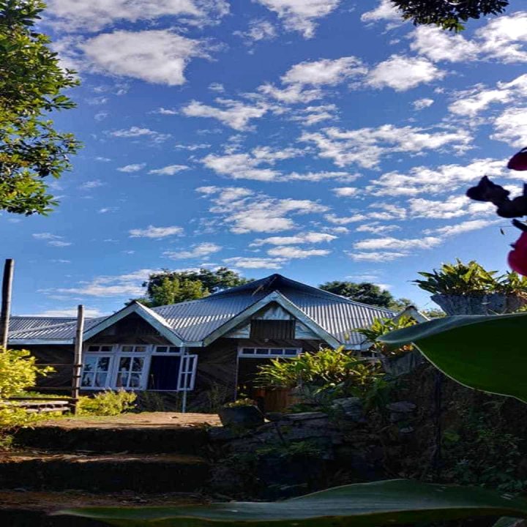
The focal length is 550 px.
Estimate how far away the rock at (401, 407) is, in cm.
519.1
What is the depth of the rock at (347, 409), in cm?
552.3
